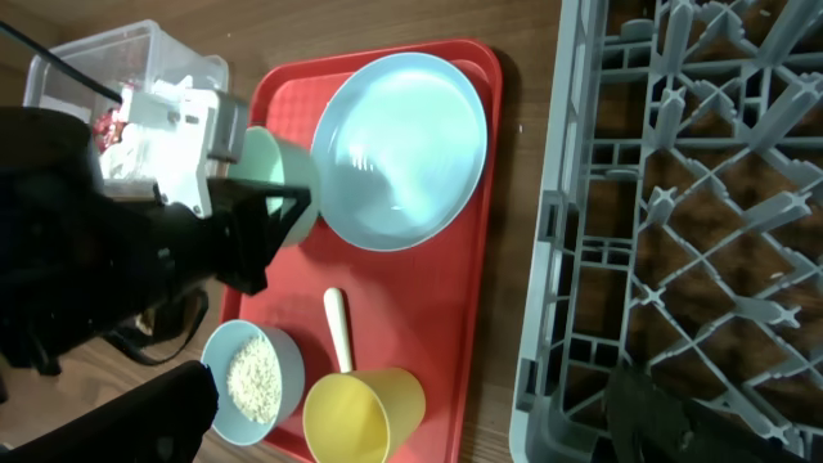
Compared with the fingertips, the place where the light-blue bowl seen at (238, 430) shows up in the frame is lower.
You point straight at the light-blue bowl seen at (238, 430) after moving 0.174 m to the left and 0.291 m down.
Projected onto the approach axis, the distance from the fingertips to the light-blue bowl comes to 0.228 m.
